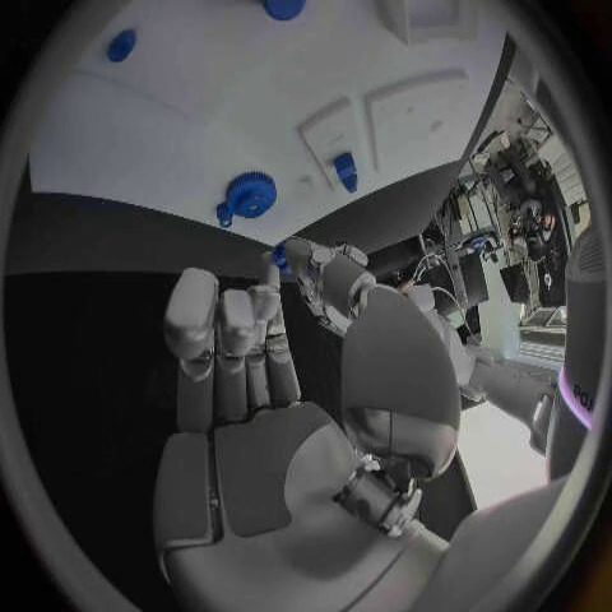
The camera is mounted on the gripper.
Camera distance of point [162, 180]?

11.9cm

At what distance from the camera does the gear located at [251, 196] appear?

17.1cm

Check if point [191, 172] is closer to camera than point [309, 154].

yes

